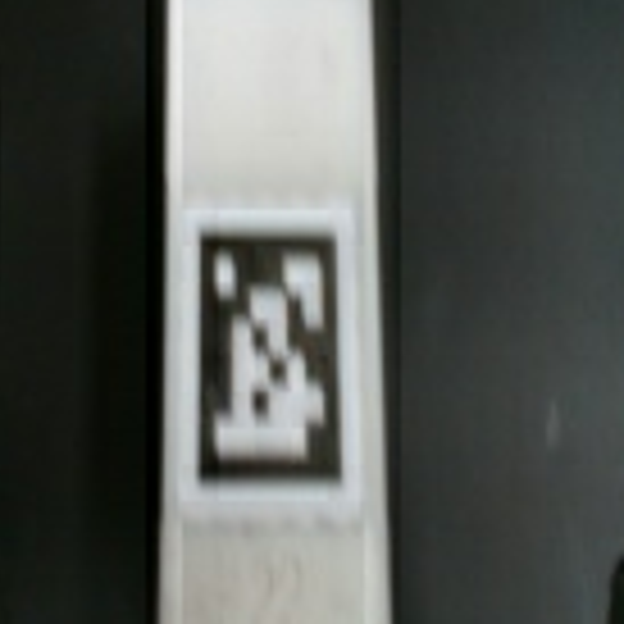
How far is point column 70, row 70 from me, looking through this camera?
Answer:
approx. 13.1 cm
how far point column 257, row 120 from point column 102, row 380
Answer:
approx. 4.4 cm
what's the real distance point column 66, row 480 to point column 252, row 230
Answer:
approx. 4.7 cm
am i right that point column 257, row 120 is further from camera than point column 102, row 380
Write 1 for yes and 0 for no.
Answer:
0
